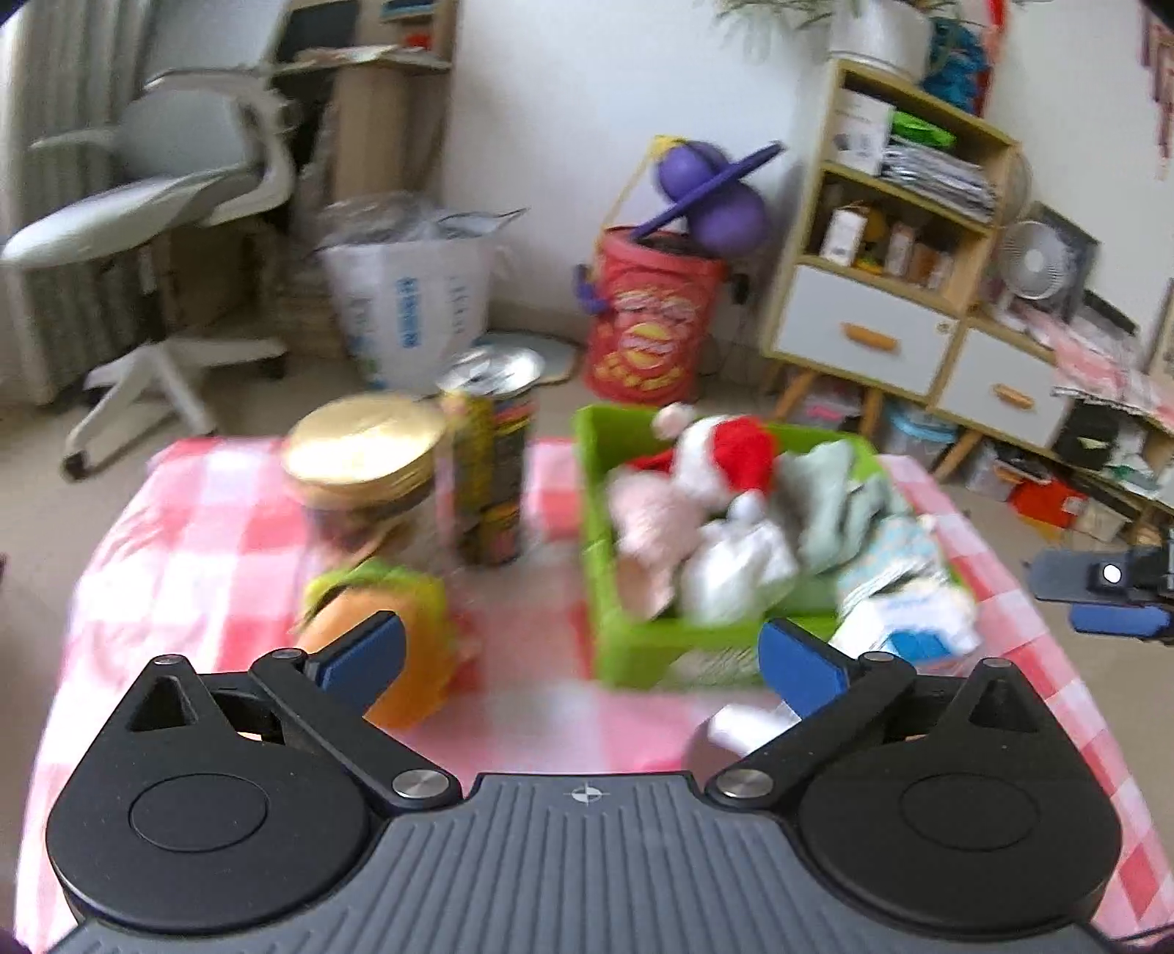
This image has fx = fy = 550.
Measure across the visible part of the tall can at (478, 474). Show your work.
Real span ≈ 13.6 cm
Edges: (468, 564), (493, 346)
Span in pixels = sqrt((493 - 468)^2 + (564 - 346)^2) = 219 px
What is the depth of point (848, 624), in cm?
22.7
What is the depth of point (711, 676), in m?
0.280
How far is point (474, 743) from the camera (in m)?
0.253
